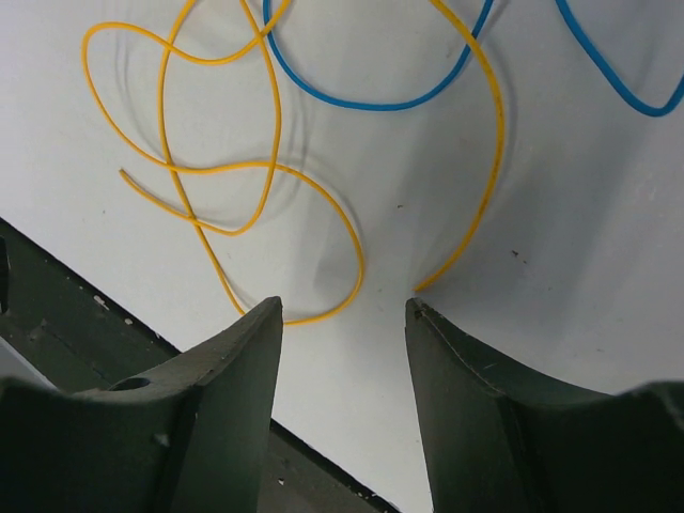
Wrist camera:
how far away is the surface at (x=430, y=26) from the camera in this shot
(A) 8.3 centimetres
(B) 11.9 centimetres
B
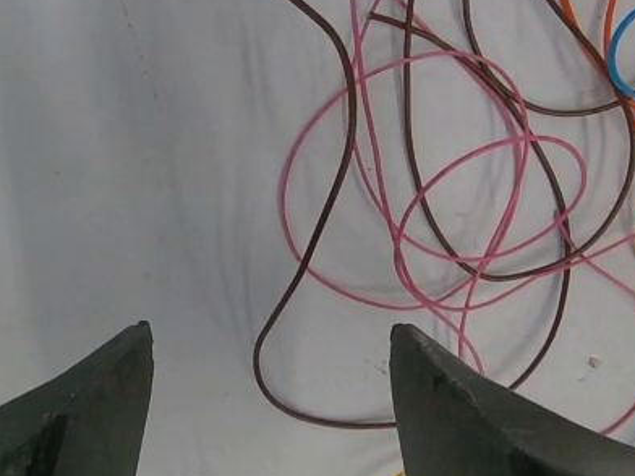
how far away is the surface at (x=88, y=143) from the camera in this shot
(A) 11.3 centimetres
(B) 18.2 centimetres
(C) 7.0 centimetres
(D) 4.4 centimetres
B
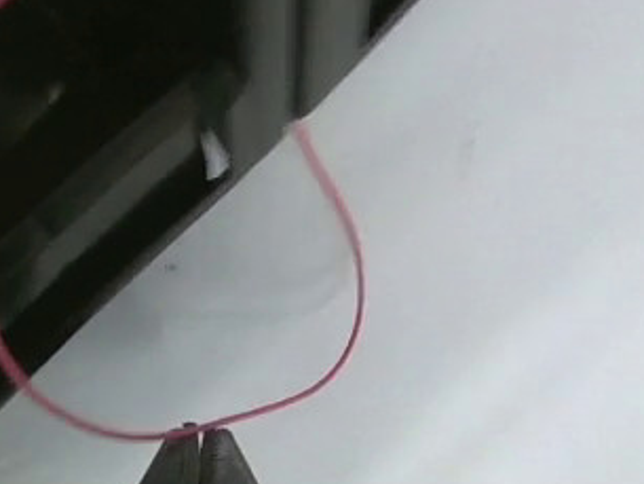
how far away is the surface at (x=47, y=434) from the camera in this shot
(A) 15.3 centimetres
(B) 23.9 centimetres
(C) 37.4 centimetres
A
